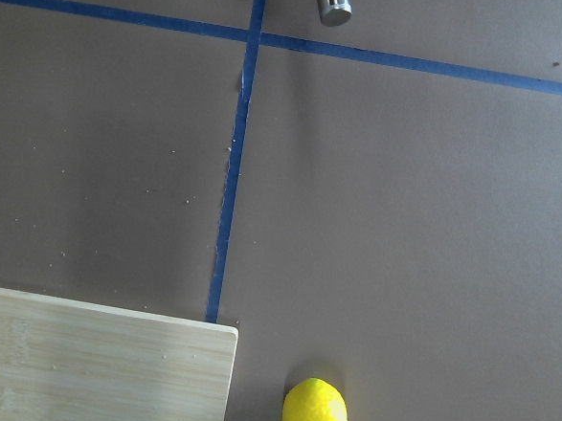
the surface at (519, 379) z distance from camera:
386 millimeters
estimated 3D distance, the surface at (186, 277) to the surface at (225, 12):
225 millimeters
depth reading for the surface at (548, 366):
387 millimeters
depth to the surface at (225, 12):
370 millimeters
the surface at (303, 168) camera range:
375 millimeters
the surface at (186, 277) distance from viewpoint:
375 millimeters
